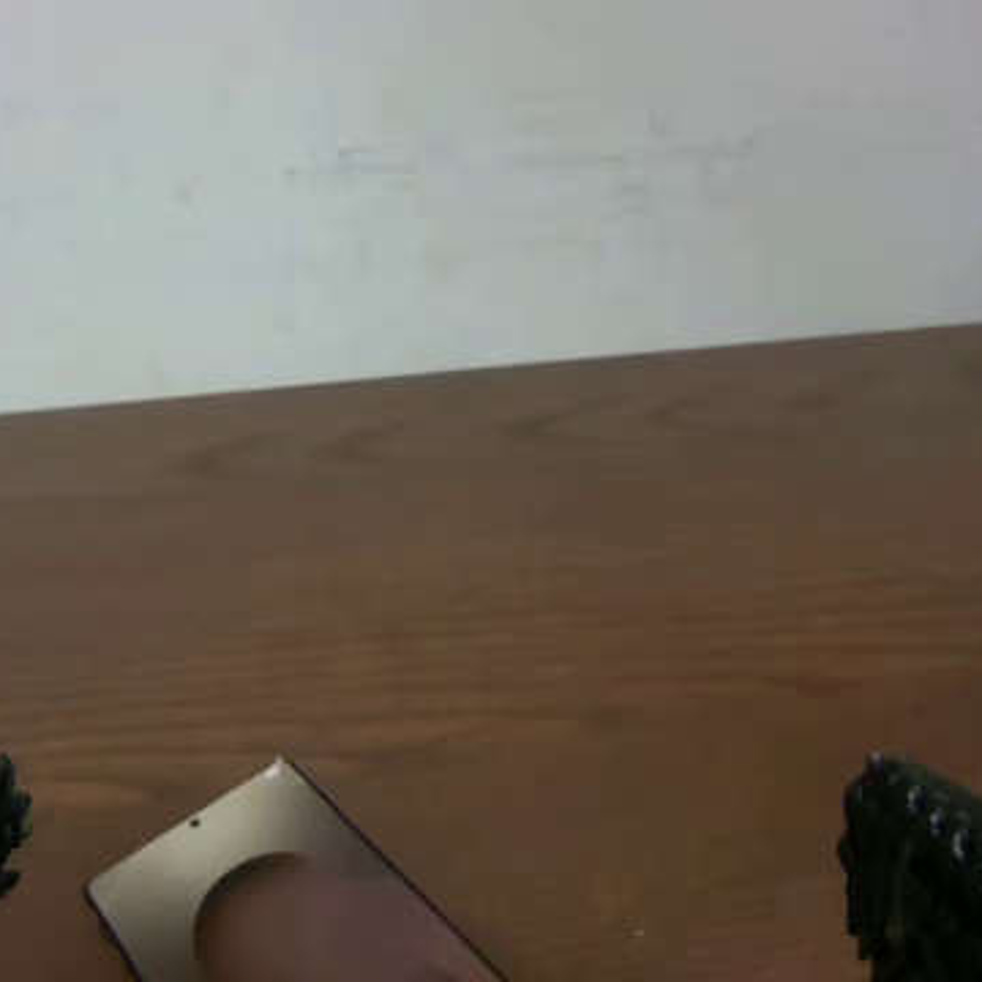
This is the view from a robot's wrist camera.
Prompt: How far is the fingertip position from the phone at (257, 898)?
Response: 7.9 inches.

